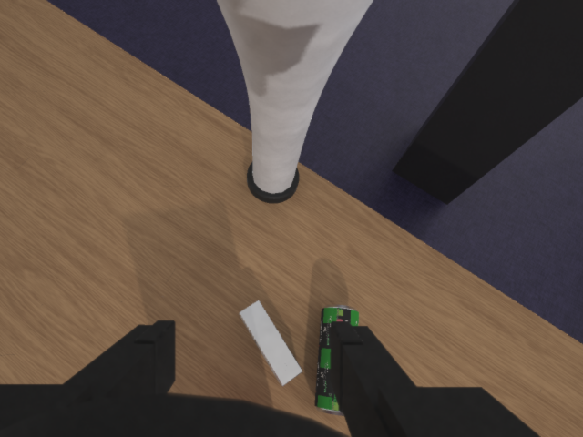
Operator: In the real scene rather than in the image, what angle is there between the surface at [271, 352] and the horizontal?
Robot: 0 deg
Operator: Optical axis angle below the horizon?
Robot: 66 deg
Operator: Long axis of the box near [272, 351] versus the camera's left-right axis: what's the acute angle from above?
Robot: 56 deg
